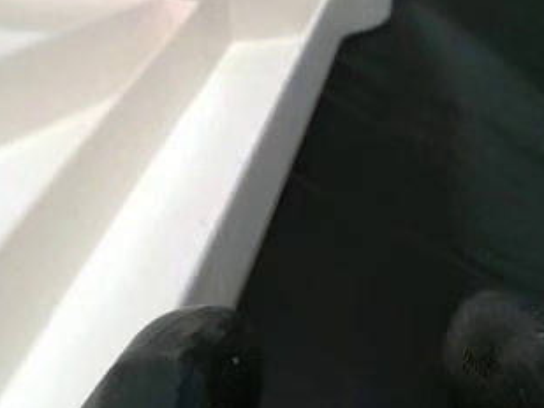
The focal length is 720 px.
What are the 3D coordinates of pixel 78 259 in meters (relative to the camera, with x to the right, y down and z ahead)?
(-0.052, 0.015, 0.194)

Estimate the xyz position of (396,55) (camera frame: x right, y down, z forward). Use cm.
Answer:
(5.7, -6.7, 33.3)

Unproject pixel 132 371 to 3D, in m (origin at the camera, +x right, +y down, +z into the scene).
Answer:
(-0.014, 0.017, 0.072)

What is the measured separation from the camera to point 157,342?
79 millimetres

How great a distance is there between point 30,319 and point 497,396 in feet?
0.412

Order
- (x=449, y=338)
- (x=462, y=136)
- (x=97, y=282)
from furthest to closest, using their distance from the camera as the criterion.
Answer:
(x=462, y=136)
(x=97, y=282)
(x=449, y=338)

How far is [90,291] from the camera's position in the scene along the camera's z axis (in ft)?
0.622

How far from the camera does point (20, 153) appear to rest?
0.792 ft

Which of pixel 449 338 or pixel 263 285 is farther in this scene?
pixel 263 285

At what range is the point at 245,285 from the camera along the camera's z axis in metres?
0.206

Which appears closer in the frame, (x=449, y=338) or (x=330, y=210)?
(x=449, y=338)

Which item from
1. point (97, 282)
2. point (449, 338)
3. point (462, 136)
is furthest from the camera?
point (462, 136)

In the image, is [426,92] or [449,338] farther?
[426,92]

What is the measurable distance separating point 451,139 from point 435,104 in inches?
1.05

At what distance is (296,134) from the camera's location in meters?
0.262

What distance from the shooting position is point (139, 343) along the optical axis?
0.079 metres

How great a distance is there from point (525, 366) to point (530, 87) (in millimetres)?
252

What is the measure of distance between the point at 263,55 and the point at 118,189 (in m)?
0.120

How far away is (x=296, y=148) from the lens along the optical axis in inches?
10.53

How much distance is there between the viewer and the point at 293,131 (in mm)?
258

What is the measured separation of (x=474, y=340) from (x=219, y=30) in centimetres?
23.8

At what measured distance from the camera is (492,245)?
22.6 centimetres

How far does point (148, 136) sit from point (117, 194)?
2.8 centimetres
